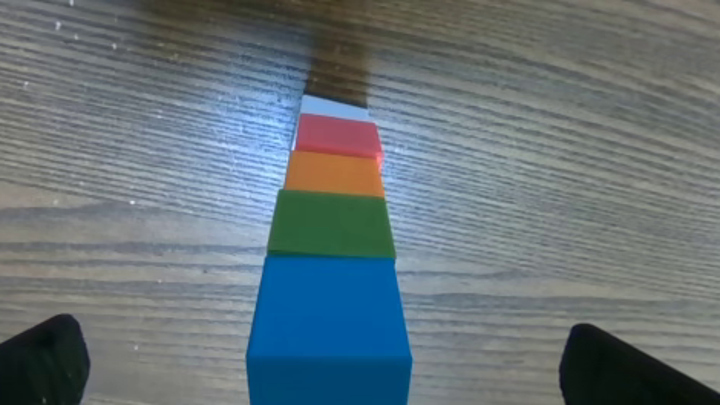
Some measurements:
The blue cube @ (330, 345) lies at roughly 3.4in from the camera.
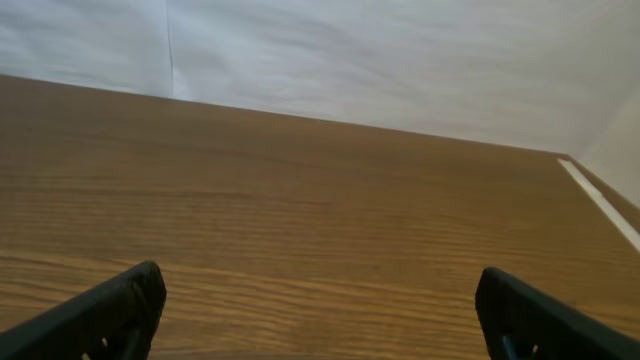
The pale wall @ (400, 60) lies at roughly 22.5in from the camera.
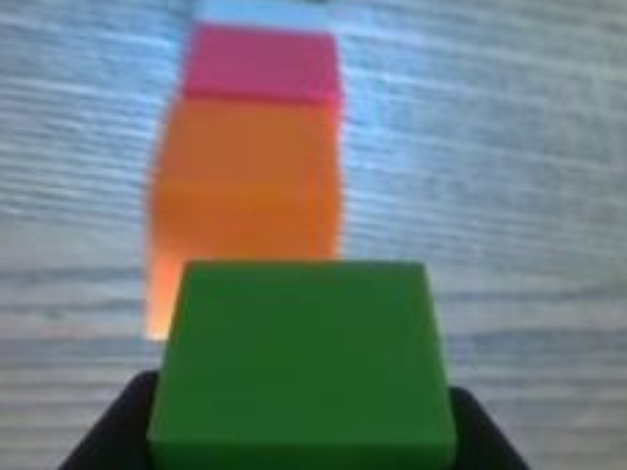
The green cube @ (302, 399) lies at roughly 3.2in from the camera.
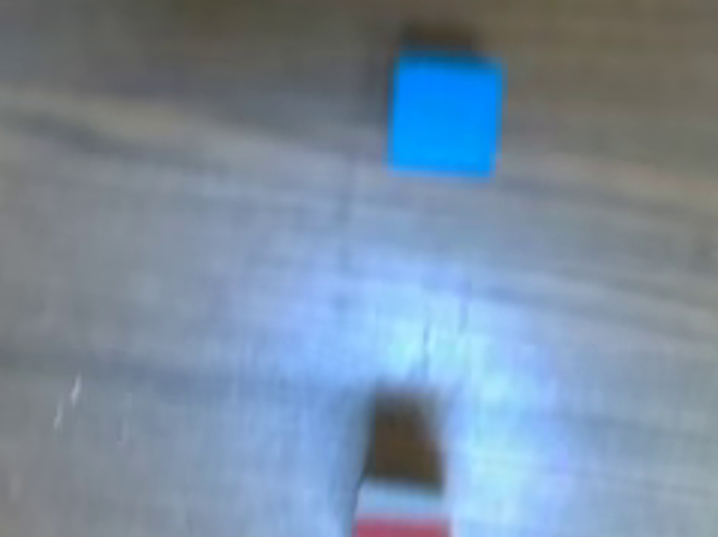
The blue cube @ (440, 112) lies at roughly 9.6in from the camera.
